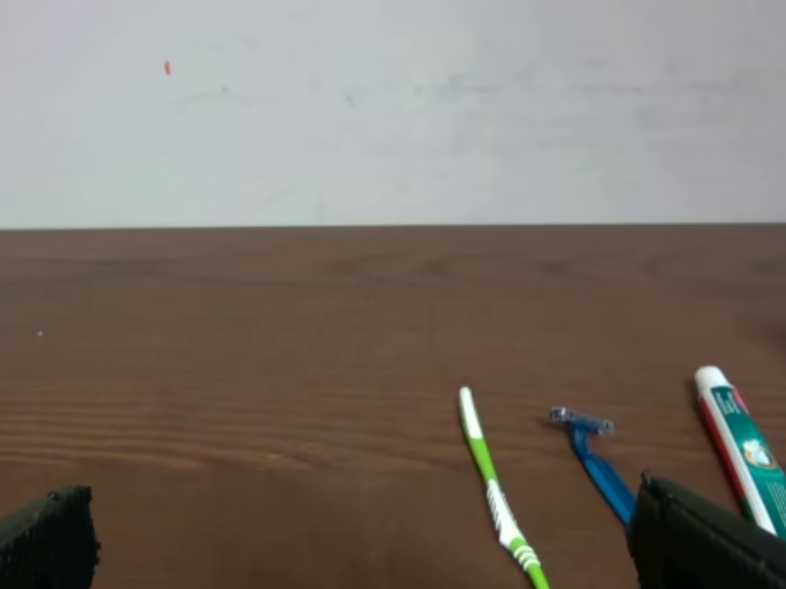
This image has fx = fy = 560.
the toothbrush seen at (510, 536) lateral side - Right.
depth to the toothbrush seen at (510, 536) - 0.270 meters.
tool tip to the teal Colgate toothpaste tube along axis - 0.142 meters.
lateral correction for the teal Colgate toothpaste tube - Right 0.209 meters.
the toothbrush seen at (510, 536) up/down offset (gripper frame) - Down 0.144 meters.
